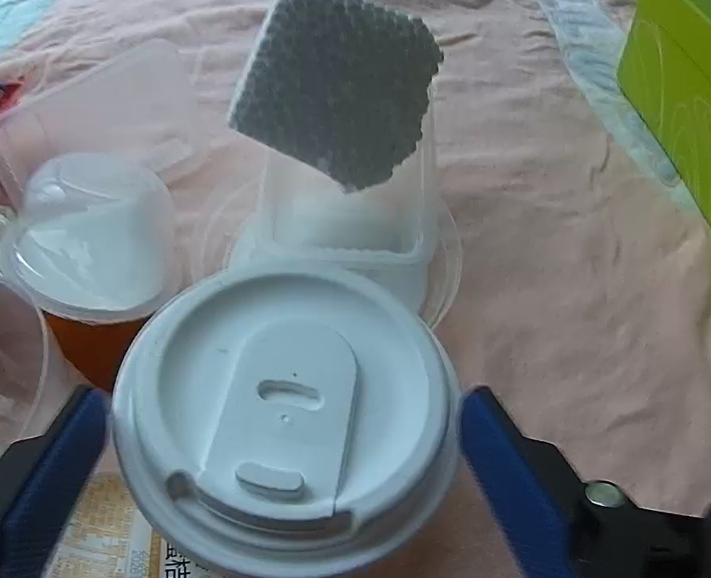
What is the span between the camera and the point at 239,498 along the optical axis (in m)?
0.095

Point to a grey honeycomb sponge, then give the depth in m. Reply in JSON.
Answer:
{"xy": [335, 84], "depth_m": 0.148}

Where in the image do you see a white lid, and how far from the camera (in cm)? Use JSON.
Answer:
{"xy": [279, 428], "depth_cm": 10.7}

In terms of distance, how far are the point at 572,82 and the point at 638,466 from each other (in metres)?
0.221

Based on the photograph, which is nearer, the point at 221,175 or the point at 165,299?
the point at 165,299

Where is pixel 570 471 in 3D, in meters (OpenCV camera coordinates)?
(0.042, 0.035, 0.083)

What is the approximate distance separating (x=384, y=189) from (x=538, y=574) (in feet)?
0.536

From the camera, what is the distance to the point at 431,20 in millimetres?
282

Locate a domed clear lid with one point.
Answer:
[88, 238]

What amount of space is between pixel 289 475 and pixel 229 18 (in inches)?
10.87

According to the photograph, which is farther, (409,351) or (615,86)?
(615,86)

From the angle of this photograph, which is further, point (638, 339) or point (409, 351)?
point (638, 339)

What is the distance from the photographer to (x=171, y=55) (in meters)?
0.246

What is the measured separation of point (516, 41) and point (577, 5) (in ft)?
0.381

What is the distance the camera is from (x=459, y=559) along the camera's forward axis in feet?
0.443

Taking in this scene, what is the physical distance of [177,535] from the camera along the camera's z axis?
9.5 cm

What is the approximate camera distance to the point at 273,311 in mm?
127

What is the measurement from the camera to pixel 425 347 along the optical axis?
0.125m

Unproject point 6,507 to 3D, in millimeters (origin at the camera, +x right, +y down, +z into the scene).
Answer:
(-55, 38, 60)

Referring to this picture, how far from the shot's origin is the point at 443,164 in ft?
0.710
